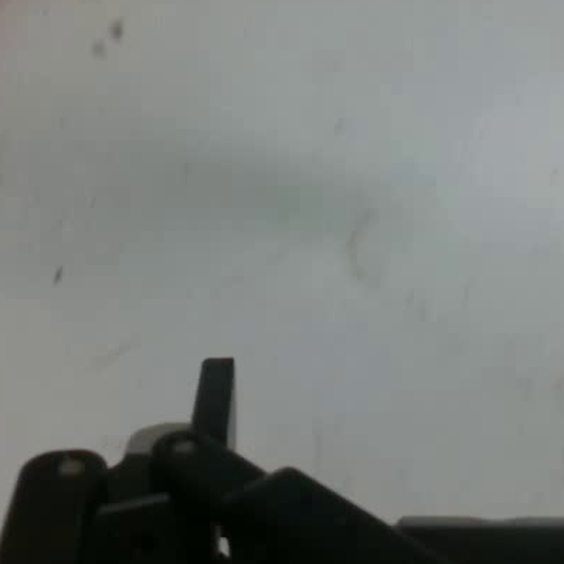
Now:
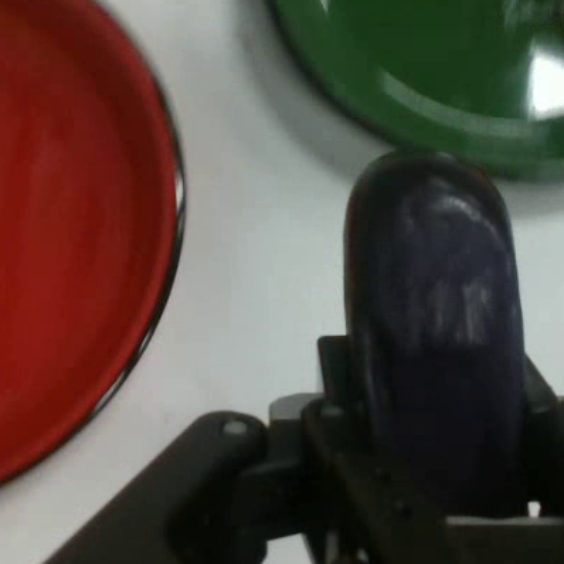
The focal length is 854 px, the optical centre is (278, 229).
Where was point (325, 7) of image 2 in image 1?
out of view
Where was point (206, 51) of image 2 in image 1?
out of view
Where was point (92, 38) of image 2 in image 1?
out of view
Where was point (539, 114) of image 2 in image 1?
out of view
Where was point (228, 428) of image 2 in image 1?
on the gripper
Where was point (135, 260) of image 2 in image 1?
out of view
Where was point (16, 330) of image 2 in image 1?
out of view
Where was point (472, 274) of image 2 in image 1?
out of view
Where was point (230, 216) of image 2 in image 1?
out of view
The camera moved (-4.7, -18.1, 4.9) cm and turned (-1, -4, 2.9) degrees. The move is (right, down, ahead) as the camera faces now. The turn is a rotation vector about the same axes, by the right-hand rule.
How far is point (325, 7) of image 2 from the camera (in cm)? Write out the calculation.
Match in image 1: out of view, so can't triangulate
Depth ~ 36.3 cm
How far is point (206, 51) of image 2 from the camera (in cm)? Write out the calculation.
Match in image 1: out of view, so can't triangulate
Depth ~ 37.7 cm
